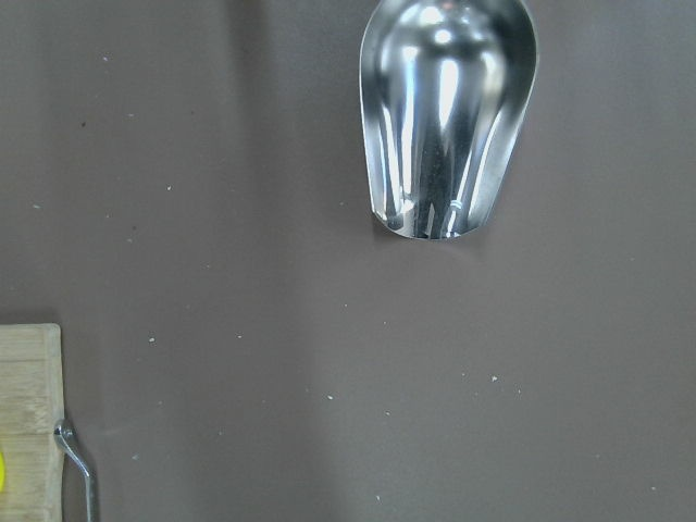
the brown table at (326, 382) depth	32 centimetres
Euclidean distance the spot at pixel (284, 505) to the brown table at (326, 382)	8 centimetres
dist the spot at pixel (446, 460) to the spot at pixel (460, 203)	16 centimetres
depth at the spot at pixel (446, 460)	32 centimetres
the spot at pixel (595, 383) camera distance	31 centimetres
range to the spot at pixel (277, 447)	32 centimetres
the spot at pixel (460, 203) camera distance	30 centimetres
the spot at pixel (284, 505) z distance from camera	32 centimetres
